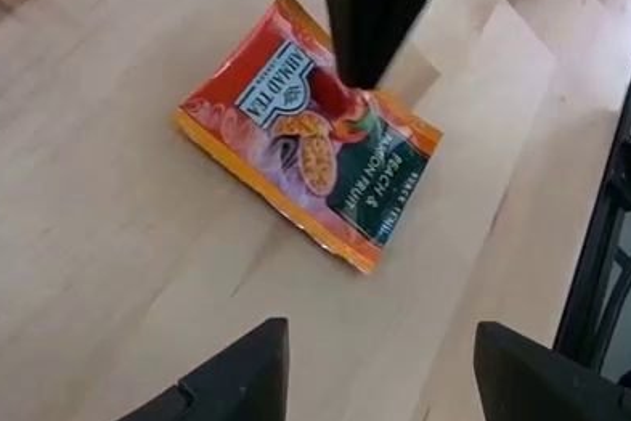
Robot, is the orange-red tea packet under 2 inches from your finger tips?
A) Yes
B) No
B)
